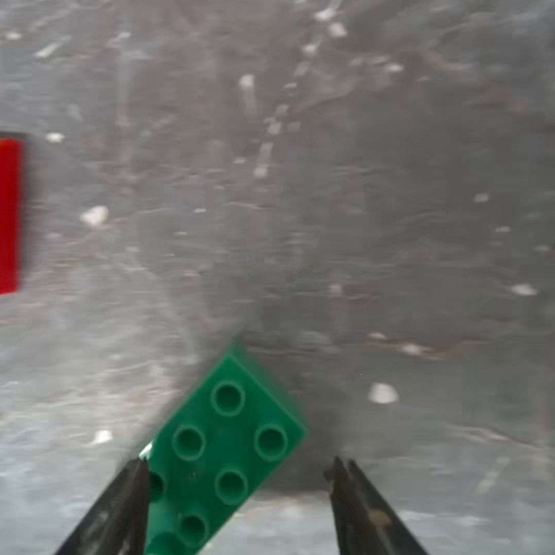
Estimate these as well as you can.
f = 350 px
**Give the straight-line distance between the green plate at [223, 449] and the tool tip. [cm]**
0.9cm.

